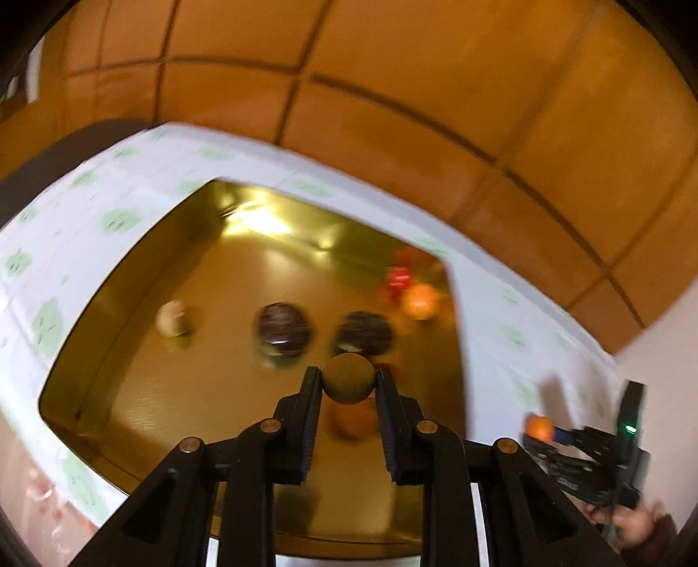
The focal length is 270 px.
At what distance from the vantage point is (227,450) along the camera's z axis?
2.69 inches

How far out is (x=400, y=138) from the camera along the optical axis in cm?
38.9

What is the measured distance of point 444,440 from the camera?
0.071m

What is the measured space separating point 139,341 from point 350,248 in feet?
0.748

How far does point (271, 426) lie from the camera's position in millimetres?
76

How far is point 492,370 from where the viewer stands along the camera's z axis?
29.0cm

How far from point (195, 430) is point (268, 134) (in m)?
0.511

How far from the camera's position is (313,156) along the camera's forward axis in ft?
1.486

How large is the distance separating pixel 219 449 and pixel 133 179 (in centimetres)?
40.8

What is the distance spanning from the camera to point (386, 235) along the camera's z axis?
270 millimetres

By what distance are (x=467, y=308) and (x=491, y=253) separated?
234 mm

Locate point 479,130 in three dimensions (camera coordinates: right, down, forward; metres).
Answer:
(0.219, -0.287, 0.333)

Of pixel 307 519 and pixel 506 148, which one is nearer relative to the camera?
pixel 307 519

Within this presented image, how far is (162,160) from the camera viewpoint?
0.312 meters

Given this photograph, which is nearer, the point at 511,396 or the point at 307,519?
the point at 307,519

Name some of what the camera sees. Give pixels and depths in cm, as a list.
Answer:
- small round brownish-tan fruit (349,378): 11.2 cm

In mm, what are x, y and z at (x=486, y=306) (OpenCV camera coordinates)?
(209, 4, 362)

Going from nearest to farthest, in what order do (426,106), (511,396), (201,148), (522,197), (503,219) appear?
(511,396)
(426,106)
(201,148)
(522,197)
(503,219)
